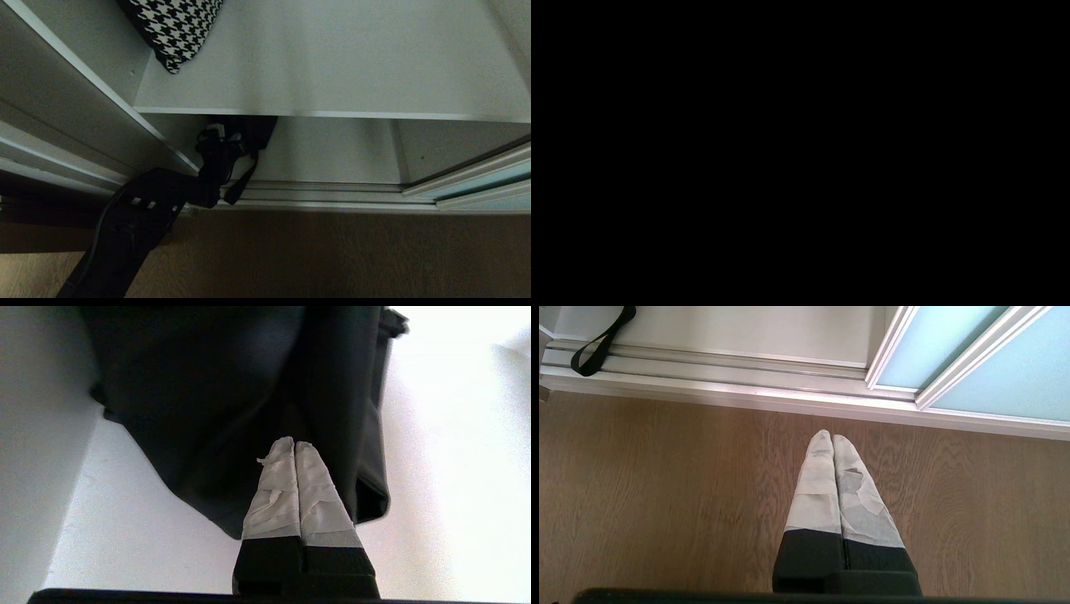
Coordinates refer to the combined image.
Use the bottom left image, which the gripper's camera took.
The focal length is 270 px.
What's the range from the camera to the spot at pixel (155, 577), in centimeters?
18.4 centimeters
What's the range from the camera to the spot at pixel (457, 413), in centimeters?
36.8 centimeters
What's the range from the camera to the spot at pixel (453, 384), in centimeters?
39.1 centimeters
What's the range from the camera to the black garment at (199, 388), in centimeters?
12.4 centimeters
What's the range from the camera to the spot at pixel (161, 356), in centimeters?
11.9 centimeters
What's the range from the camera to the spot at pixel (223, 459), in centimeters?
14.2 centimeters
